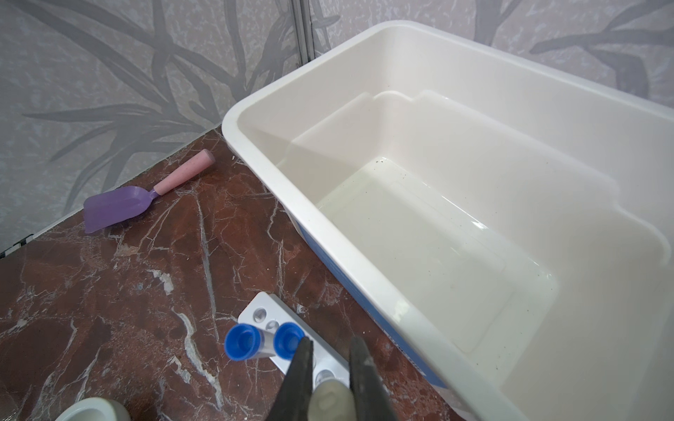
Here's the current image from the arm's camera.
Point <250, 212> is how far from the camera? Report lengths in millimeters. about 362 millimeters
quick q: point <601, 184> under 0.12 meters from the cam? no
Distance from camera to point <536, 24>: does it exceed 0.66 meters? no
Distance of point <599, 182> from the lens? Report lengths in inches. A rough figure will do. about 8 inches
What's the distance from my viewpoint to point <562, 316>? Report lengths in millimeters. about 250 millimeters
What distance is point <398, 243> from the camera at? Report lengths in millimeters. about 311 millimeters
